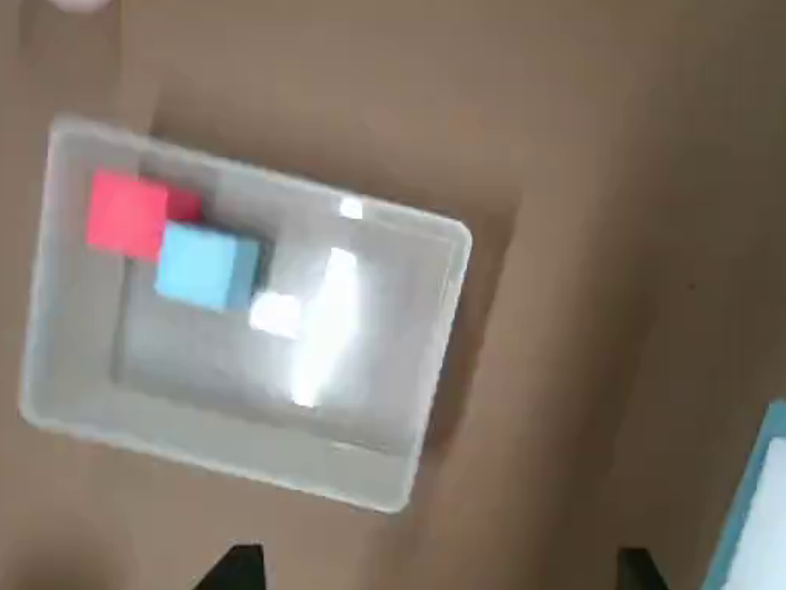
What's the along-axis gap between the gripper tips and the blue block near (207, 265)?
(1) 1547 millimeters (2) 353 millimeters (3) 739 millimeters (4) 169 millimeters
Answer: 2
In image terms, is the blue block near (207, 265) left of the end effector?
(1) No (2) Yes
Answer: 2
